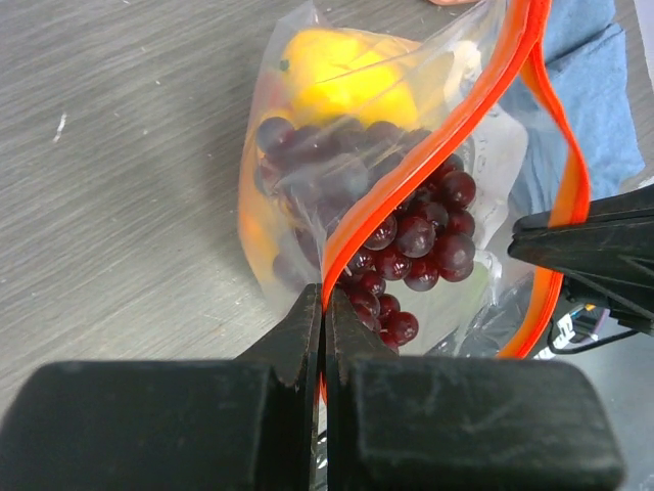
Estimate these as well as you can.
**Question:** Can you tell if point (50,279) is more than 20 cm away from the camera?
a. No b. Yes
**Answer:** b

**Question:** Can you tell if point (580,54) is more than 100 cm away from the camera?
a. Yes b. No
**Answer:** b

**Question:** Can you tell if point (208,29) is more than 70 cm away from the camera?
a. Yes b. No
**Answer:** b

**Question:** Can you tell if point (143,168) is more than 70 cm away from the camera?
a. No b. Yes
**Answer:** a

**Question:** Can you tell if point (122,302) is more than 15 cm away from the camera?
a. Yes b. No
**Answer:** a

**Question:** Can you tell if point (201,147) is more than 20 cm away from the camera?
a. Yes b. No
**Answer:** a

